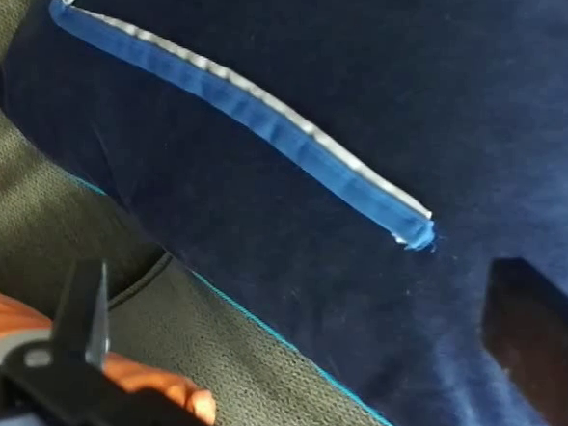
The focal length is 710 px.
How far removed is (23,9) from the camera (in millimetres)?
481

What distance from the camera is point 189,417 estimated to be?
0.300ft

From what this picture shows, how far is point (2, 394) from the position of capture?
108 millimetres

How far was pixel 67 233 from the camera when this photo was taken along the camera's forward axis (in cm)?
56.5

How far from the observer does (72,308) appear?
0.418ft

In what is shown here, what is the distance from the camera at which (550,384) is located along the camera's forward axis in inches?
5.72

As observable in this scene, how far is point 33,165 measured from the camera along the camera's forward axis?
0.528 metres

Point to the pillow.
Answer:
(413,83)
